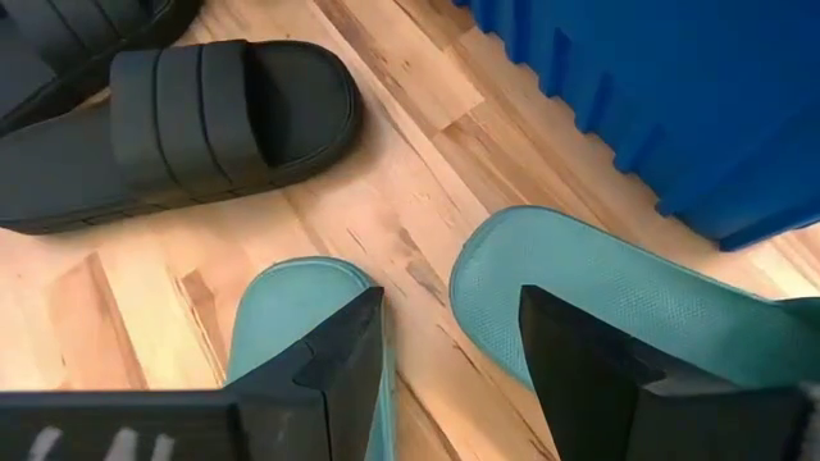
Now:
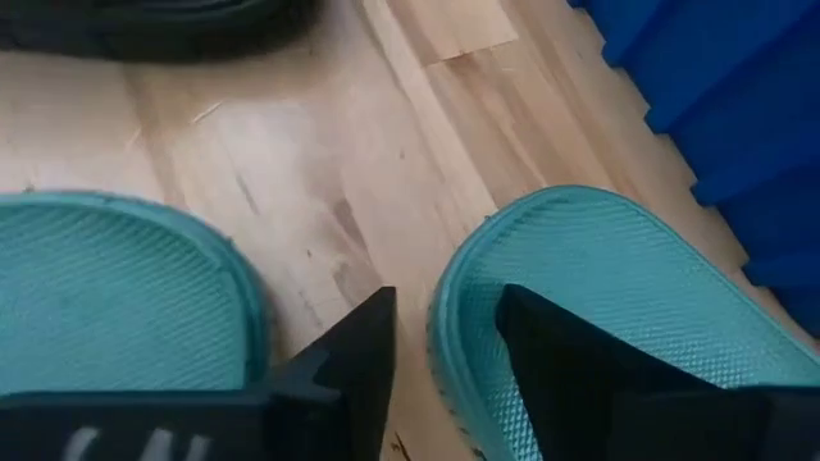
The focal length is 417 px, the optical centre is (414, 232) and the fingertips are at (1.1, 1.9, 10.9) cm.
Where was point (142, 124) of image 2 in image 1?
[298, 217]
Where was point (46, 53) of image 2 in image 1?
[249, 194]
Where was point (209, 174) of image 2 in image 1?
[334, 234]
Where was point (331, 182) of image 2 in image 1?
[394, 221]
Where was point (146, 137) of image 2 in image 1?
[302, 223]
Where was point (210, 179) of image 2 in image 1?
[336, 237]
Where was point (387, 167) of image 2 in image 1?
[421, 205]
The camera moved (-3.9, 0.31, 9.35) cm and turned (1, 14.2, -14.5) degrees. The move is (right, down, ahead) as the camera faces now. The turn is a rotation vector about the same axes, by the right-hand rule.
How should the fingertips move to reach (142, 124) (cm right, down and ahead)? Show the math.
In image 1: (298, 217)
Lens distortion: small
With the camera's turn undone = (298, 217) rotated by (-1, -14.2, 14.5) degrees = (185, 177)
Disparity in y = 177 - 124 = 53 px
Pixels from centre = 177 - 232 = -55 px
Depth = (focal length * move down - pixels from centre * move ahead) / disparity = (417 * 0.31 - (-55) * 9.35) / 53 = (129.27 - (-514.25)) / 53 = 643.52 / 53 = 12.1 cm
Right of the camera = (x - centre x) * depth / focal length = (142 - 414) * 12.1 / 417 = -7.9 cm
Down from the camera = (y - centre y) * depth / focal length = (124 - 232) * 12.1 / 417 = -3.1 cm
From the fingertips = (right, down, depth) - fingertips = (-7.9, -3.1, 12.1) - (1.1, 1.9, 10.9) = (-9.0, -5.0, 1.2) cm
Between the fingers? no
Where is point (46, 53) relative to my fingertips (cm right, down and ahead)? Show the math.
In image 1: (249, 194)
Lens distortion: small
With the camera's turn undone = (249, 194) rotated by (-1, -14.2, 14.5) degrees = (132, 137)
Disparity in x = 132 - 46 = 86 px
Pixels from centre = 132 - 414 = -282 px
Depth = (focal length * move right - pixels from centre * move ahead) / disparity = (417 * (-3.9) - (-282) * 9.35) / 86 = (-1626.3 - (-2636.7)) / 86 = 1010.4 / 86 = 11.7 cm
Right of the camera: about -10.5 cm
Down from the camera: about -5.1 cm
From the fingertips = (right, down, depth) - fingertips = (-10.5, -5.1, 11.7) - (1.1, 1.9, 10.9) = (-11.6, -7.0, 0.8) cm
Between the fingers? no
